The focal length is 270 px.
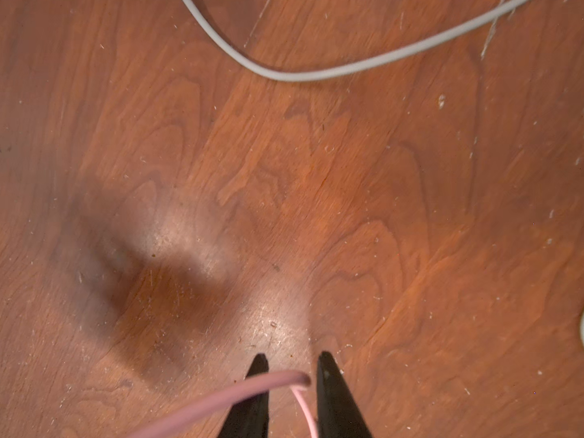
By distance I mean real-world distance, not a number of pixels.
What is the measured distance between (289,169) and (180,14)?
10.2 cm

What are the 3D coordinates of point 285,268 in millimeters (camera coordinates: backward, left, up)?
(-171, 4, -29)

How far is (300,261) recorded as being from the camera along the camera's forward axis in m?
0.168

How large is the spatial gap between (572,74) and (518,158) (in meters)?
0.041

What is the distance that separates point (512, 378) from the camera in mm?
162

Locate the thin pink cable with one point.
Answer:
[309, 414]

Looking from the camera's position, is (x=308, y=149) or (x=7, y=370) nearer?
(x=308, y=149)

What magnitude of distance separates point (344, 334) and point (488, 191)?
0.112 m

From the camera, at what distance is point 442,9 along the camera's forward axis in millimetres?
132

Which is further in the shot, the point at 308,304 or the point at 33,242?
the point at 33,242

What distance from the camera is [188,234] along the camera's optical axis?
177mm

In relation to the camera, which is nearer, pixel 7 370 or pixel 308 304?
pixel 308 304

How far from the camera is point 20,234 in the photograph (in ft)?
0.647

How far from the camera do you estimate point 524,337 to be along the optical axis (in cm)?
15.6

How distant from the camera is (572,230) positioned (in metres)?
0.142

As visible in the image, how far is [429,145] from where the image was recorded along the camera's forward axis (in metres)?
0.145

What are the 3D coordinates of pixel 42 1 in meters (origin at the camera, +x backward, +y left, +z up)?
(-0.162, 0.151, 0.124)

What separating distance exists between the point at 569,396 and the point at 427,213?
128mm
